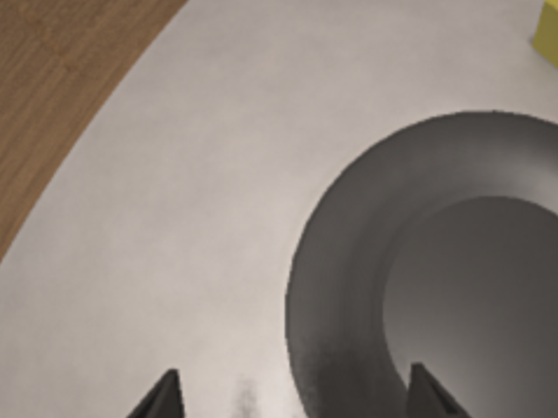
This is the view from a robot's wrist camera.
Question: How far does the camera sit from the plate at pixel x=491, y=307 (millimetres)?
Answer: About 208mm.

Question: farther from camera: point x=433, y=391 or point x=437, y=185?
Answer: I think point x=437, y=185.

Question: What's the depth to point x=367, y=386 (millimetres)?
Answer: Depth: 200mm.

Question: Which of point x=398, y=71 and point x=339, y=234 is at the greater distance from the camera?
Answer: Probably point x=398, y=71.

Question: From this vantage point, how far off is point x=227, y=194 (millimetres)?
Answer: Roughly 270mm from the viewpoint.

